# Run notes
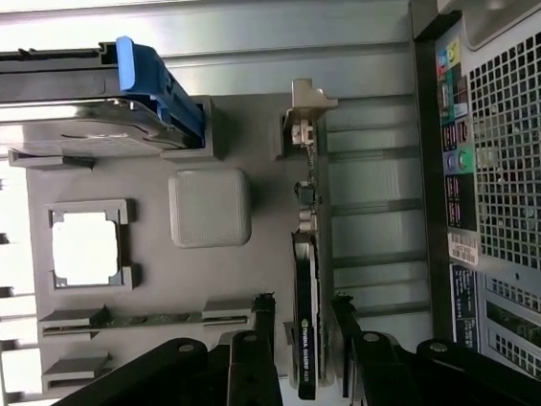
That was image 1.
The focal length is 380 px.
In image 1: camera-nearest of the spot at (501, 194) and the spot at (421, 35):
the spot at (501, 194)
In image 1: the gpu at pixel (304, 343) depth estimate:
0.206 m
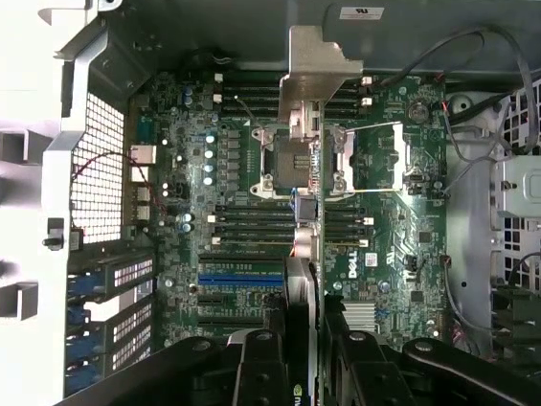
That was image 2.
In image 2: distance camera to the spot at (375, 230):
0.368 m
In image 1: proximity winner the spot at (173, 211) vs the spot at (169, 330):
the spot at (173, 211)
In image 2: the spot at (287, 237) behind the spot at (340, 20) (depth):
0.089 m
